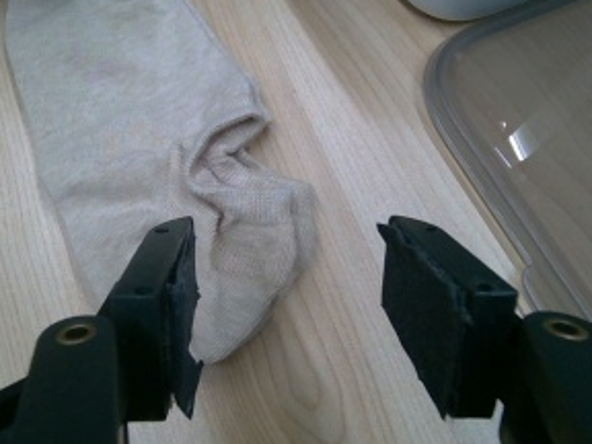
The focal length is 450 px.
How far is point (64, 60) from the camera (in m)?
0.191
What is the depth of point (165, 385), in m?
0.073
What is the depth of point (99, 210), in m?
0.168
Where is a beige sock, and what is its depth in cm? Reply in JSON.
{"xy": [149, 114], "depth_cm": 18.2}
